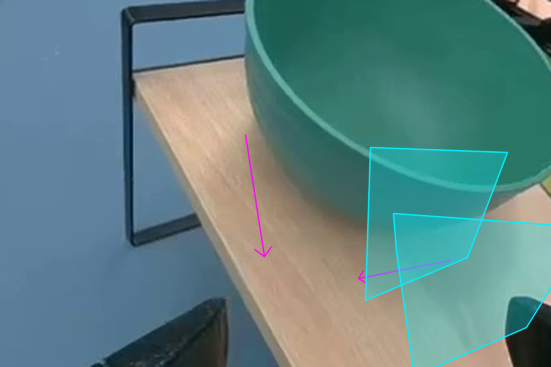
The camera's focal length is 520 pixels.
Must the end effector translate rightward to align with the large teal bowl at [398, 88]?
yes

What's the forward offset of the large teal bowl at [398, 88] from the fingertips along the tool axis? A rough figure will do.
It's 20 cm.

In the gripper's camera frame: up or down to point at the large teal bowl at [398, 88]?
Up, in the image.

